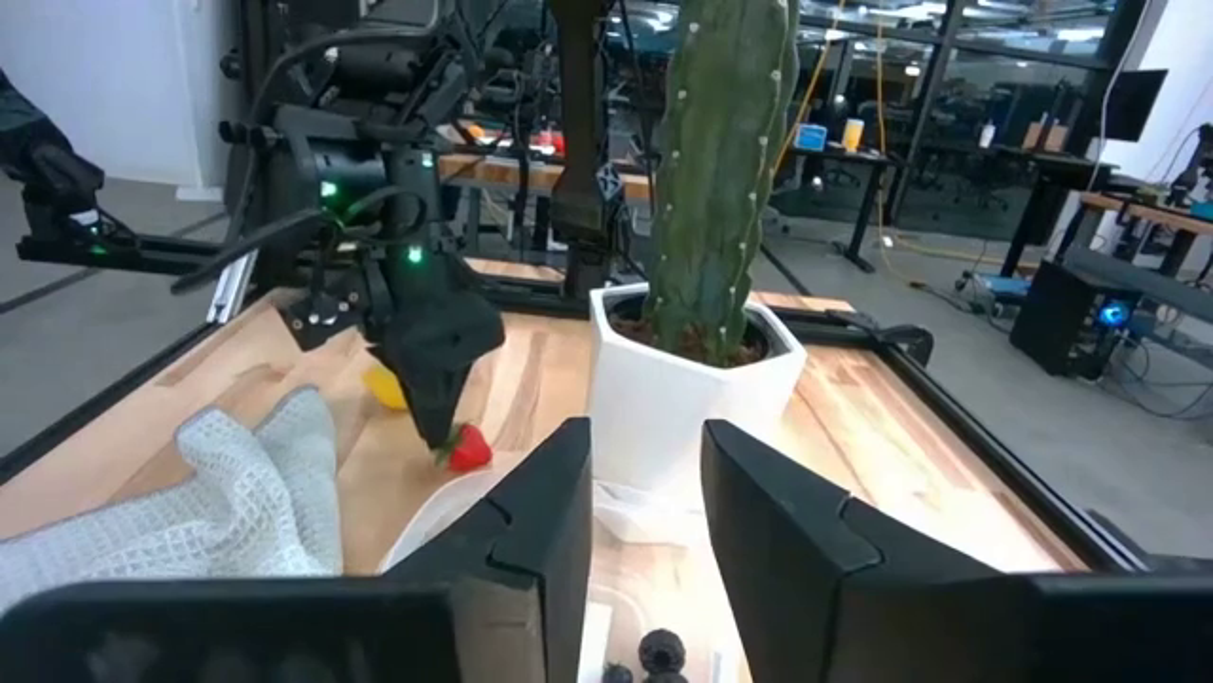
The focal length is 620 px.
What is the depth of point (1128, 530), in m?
1.958
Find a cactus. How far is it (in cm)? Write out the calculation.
Location: (734, 65)
Edge pixels: (661, 166), (770, 185)
Apparent size = sqrt((770 - 661)^2 + (185 - 166)^2) = 111 px
Actual size: about 6.2 cm
Distance from the camera = focal length * actual size / apparent size = 620 * 6.2 / 111 = 34.6 cm
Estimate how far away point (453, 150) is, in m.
1.733
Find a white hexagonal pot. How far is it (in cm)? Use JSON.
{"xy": [658, 391], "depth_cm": 36.0}
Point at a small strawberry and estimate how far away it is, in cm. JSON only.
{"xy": [465, 454], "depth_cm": 44.1}
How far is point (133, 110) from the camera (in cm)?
358.6
